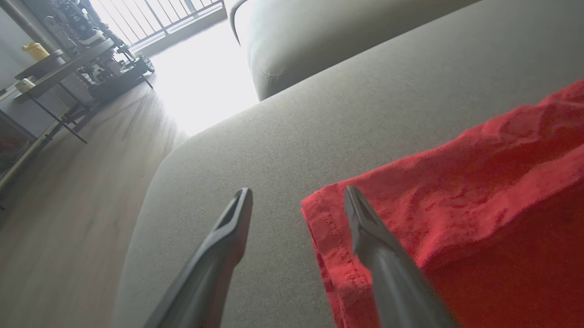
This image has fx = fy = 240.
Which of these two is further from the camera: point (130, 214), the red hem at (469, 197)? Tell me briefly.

Point (130, 214) is more distant.

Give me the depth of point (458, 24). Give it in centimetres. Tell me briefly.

32.3 cm.

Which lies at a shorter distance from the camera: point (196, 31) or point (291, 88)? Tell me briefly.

Pretty sure it's point (291, 88).

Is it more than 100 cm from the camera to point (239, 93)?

Yes

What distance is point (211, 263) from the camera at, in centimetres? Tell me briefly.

Maybe 6.9 cm.

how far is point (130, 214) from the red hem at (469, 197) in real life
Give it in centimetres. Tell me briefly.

About 114.3 cm, straight-line.

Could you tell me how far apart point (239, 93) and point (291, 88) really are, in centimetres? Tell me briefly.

My estimate is 102.4 cm.

